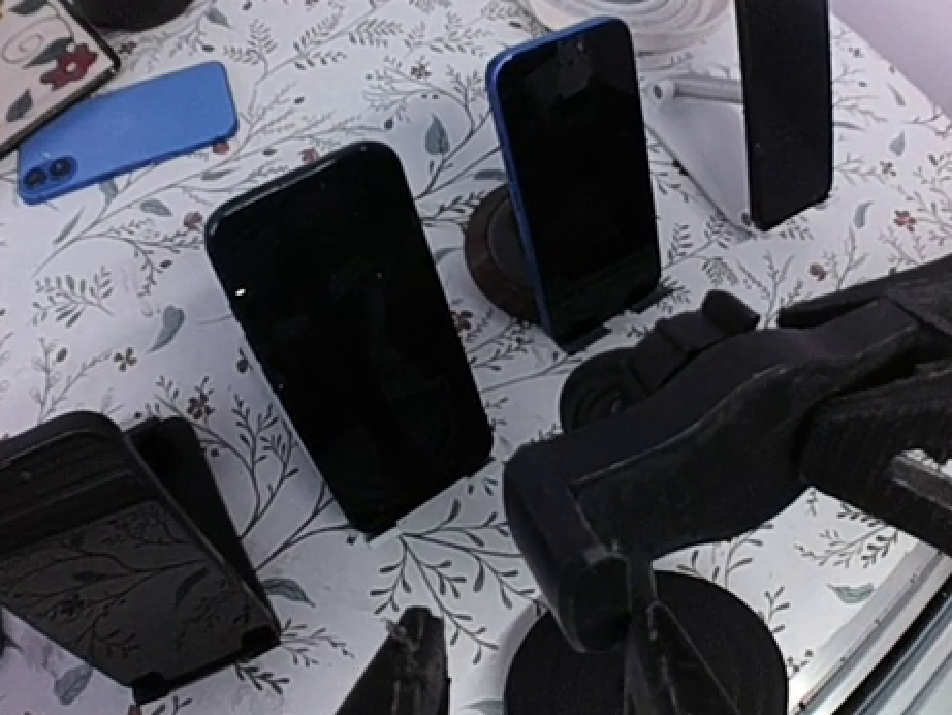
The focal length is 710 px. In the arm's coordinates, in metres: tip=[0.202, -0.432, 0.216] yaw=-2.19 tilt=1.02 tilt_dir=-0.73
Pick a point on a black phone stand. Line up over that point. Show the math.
Black phone stand: pixel (492, 249)
Spot straight below the gripper: (536, 636)
Offset right in the picture: about 0.011 m (as if seen from straight overhead; perspective puts the point's pixel left of the landing spot)
Offset up in the picture: about 0.203 m
Picture right, in the arm's axes = (cos(yaw), sin(yaw)) = (cos(-2.19), sin(-2.19)) = (-0.580, -0.814)
Picture up, in the arm's axes = (-sin(yaw), cos(yaw)) = (0.814, -0.580)
Move = offset right * picture right + offset up * picture up = 0.011 * (-0.580, -0.814) + 0.203 * (0.814, -0.580) = (0.159, -0.127) m
Target = tip + move = (0.202, -0.432) + (0.159, -0.127) = (0.361, -0.559) m
Distance to move = sqrt(0.159^2 + (-0.127)^2) = 0.203 m
Lined up already (within 0.02 m)? 0.203 >= 0.02, so no
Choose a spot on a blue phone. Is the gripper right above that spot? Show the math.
Blue phone: pixel (149, 122)
Spot straight below the gripper: (536, 636)
Offset right in the picture: about -0.205 m
Offset up in the picture: about 0.280 m
Picture right, in the arm's axes = (cos(yaw), sin(yaw)) = (cos(-2.19), sin(-2.19)) = (-0.580, -0.814)
Picture up, in the arm's axes = (-sin(yaw), cos(yaw)) = (0.814, -0.580)
Move = offset right * picture right + offset up * picture up = -0.205 * (-0.580, -0.814) + 0.280 * (0.814, -0.580) = (0.347, 0.004) m
Target = tip + move = (0.202, -0.432) + (0.347, 0.004) = (0.549, -0.428) m
Distance to move = sqrt(0.347^2 + 0.004^2) = 0.347 m
Lined up (within 0.02 m)? 0.347 >= 0.02, so no
